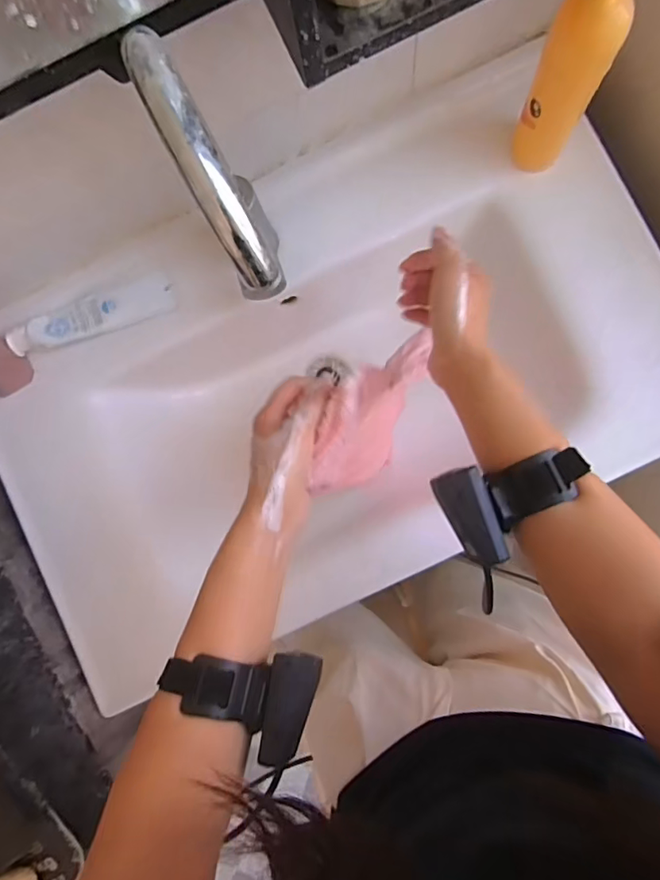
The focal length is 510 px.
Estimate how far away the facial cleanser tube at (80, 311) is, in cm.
60.2
